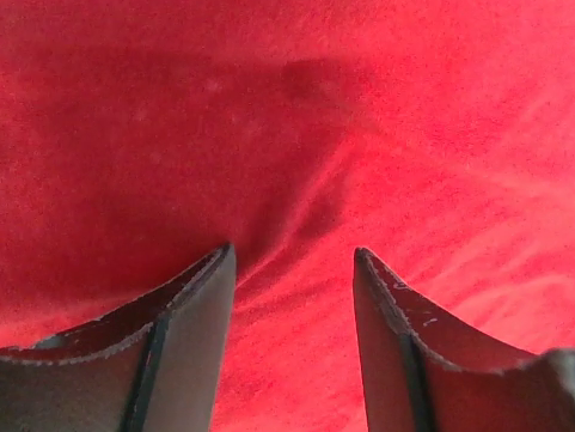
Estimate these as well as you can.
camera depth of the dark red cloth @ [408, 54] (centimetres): 13.5
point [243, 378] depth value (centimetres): 18.7
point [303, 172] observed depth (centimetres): 14.3
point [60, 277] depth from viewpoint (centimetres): 12.5
